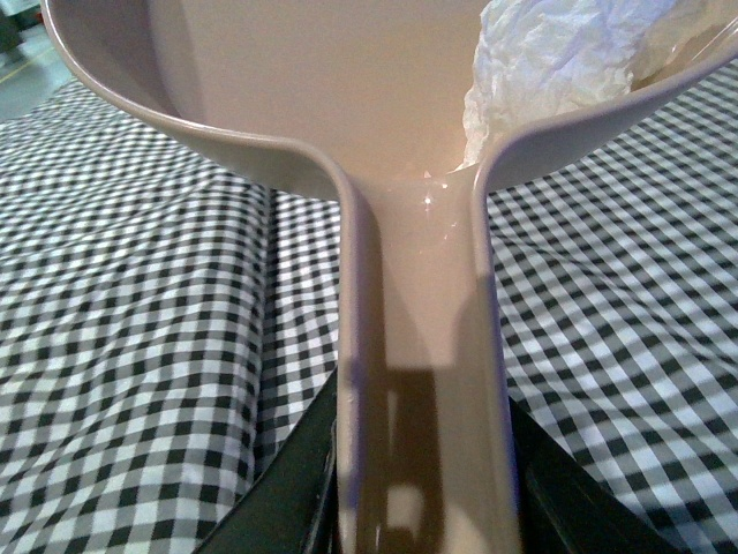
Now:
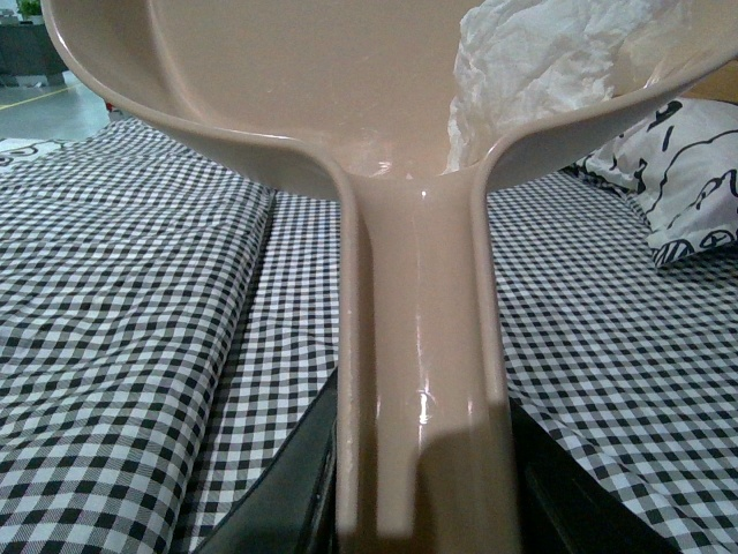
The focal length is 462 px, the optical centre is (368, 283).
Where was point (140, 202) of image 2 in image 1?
[102, 177]
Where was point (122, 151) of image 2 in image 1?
[75, 116]
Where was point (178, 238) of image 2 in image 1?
[156, 217]
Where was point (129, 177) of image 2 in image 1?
[85, 146]
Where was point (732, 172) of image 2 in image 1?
out of view
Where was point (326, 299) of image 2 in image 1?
hidden
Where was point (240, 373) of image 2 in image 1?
[285, 398]
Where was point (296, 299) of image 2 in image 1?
[334, 265]
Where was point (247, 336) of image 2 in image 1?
[281, 336]
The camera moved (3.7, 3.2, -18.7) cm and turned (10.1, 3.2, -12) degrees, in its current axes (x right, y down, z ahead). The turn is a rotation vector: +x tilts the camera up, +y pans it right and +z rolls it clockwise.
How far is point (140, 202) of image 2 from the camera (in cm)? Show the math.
Match in image 1: (102, 177)
Lens distortion: small
Corrected for the turn = (102, 177) rotated by (-10.1, -3.2, 12) degrees = (96, 203)
Disparity in x = 96 - 140 = -44 px
Pixels from centre = 96 - 368 = -272 px
Depth = (focal length * move right - pixels from centre * move ahead) / disparity = (462 * 3.7 - (-272) * (-18.7)) / (-44) = (1709.4 - 5086.4) / (-44) = -3377 / (-44) = 76.8 cm
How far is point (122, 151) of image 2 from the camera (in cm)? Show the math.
Match in image 1: (75, 116)
Lens distortion: small
Corrected for the turn = (75, 116) rotated by (-10.1, -3.2, 12) degrees = (89, 141)
Disparity in x = 89 - 122 = -33 px
Pixels from centre = 89 - 368 = -279 px
Depth = (focal length * move right - pixels from centre * move ahead) / disparity = (462 * 3.7 - (-279) * (-18.7)) / (-33) = (1709.4 - 5217.3) / (-33) = -3507.9 / (-33) = 106.3 cm
